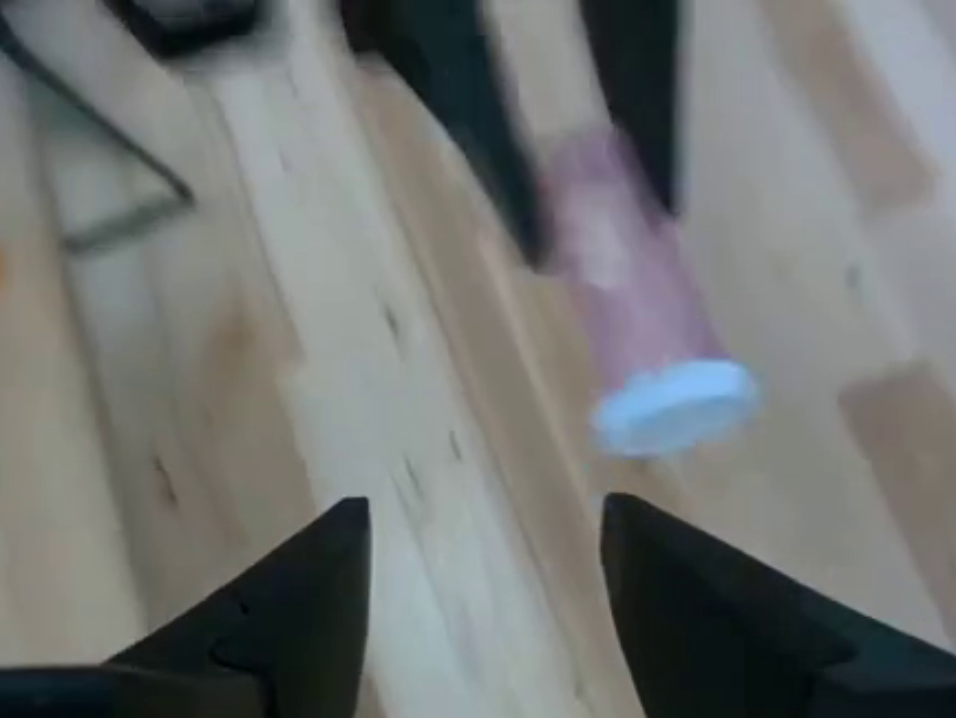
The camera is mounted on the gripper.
Query: Relative to the gripper's current aim, how far over and up or down is the pink bottle seen at (681, 394)? Roughly is fine. Reply in plain English.
Result: 0.03 m to the right and 0.02 m up in the gripper frame.
Query: How far should I advance the hand so its fingertips are level with the pink bottle seen at (681, 394)? Roughly is fine. Reply in plain English.
Result: 0.01 m ahead.
